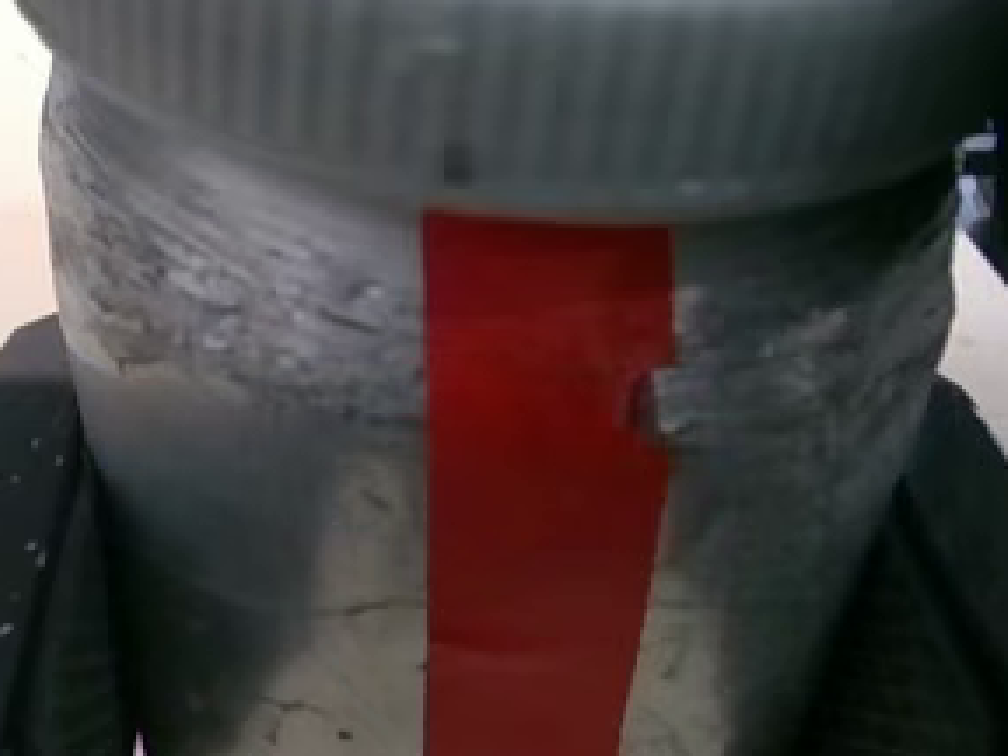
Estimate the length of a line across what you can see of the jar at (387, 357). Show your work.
Real span ≈ 4.1 cm
Edges: (68, 357), (939, 357)
Span in pixels = 939 − 68 = 871 px
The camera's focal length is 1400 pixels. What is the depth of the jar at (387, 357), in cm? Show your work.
Depth = focal length × real span / span in pixels = 1400 × 4.1 / 871 = 6.6 cm
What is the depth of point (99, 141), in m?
0.06
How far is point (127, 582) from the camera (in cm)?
7.2
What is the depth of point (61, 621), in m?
0.06
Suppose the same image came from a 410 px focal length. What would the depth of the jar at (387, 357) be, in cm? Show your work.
Depth = focal length × real span / span in pixels = 410 × 4.1 / 871 = 1.9 cm
